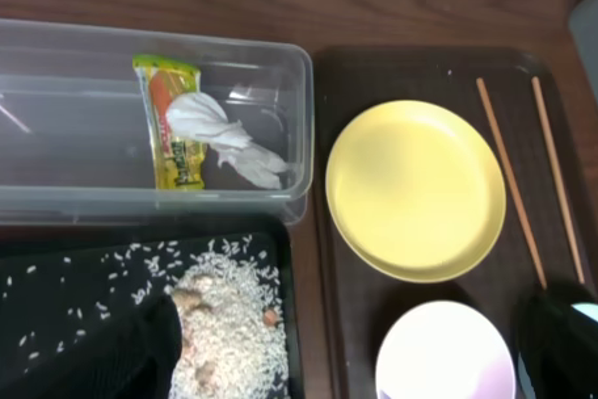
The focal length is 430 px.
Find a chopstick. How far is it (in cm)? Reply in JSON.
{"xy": [480, 83], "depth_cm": 49.1}
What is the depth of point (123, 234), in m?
0.369
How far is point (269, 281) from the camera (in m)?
0.383
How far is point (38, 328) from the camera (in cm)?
33.8
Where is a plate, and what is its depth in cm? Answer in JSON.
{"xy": [413, 183], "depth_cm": 43.7}
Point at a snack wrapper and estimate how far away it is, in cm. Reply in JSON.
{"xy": [168, 78], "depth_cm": 36.0}
